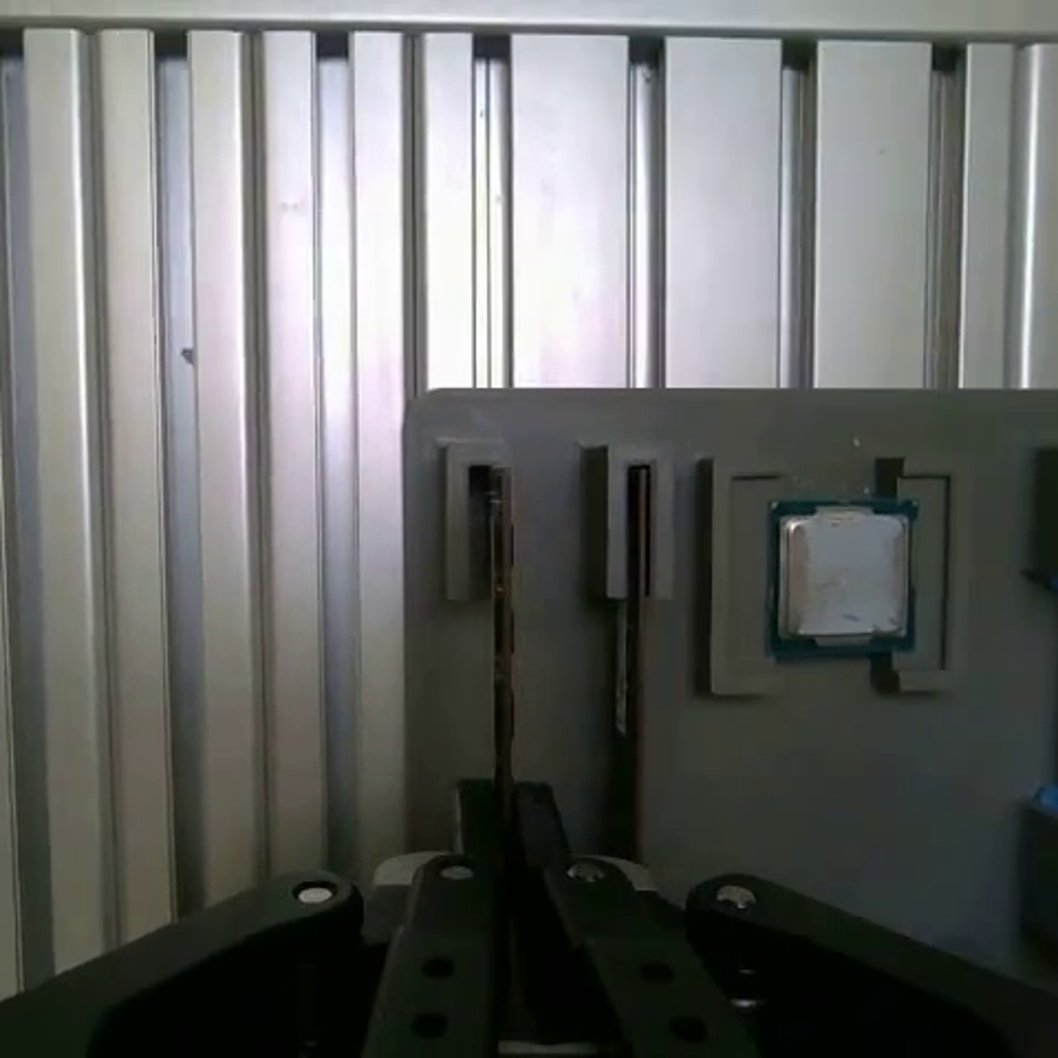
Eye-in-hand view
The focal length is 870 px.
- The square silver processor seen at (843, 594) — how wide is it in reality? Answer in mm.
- 32 millimetres.
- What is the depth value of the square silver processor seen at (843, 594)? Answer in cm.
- 20.7 centimetres.
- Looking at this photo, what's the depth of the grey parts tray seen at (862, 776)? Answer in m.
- 0.221 metres.
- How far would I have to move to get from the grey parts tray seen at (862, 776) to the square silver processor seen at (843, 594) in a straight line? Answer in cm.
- 5.1 centimetres.
